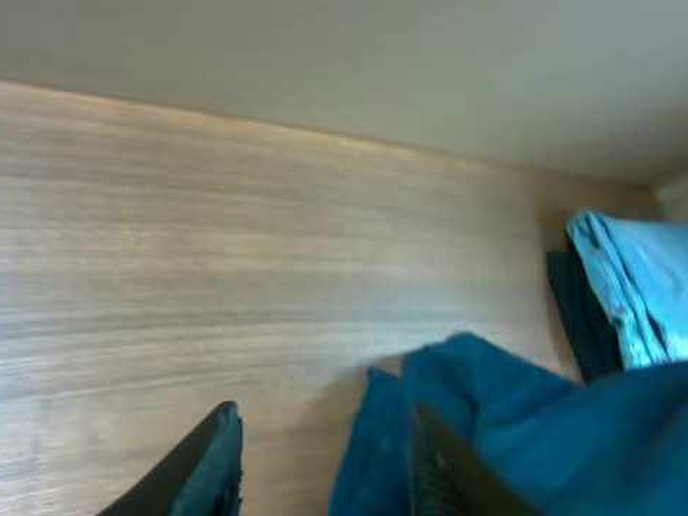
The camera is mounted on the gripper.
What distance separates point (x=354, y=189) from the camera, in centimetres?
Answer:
54.2
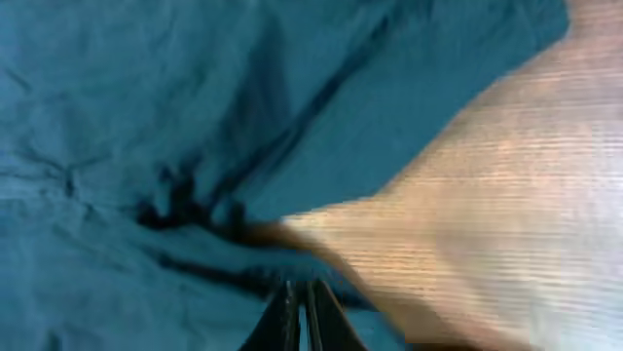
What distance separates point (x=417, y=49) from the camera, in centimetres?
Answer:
14.2
